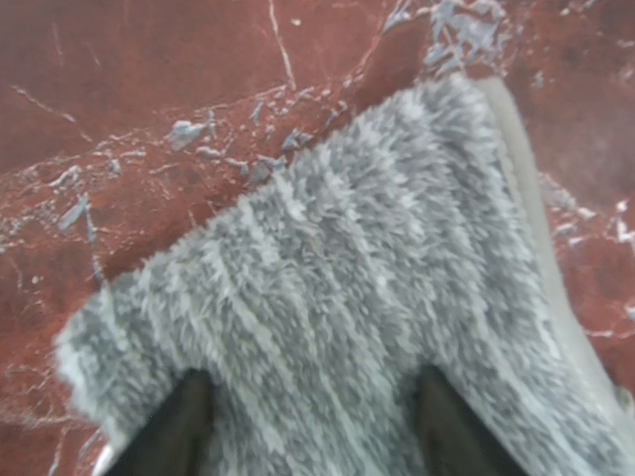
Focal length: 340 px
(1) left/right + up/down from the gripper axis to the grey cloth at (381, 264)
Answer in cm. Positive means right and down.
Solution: [1.9, -2.8]
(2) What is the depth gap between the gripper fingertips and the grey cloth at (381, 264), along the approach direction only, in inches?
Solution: 0.5
